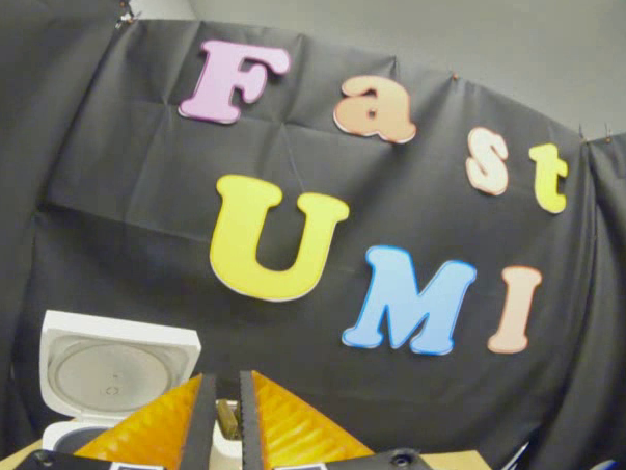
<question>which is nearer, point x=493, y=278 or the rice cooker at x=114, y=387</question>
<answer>The rice cooker at x=114, y=387.</answer>
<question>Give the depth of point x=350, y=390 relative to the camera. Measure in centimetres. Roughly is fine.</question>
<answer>Roughly 89 centimetres.</answer>
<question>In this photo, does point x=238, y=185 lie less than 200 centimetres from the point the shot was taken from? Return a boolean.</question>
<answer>True</answer>
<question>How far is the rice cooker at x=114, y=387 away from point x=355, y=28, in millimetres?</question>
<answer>Roughly 3032 millimetres.</answer>
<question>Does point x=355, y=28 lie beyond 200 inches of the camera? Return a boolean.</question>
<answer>False</answer>
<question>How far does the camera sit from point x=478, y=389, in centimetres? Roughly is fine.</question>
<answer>Roughly 93 centimetres.</answer>
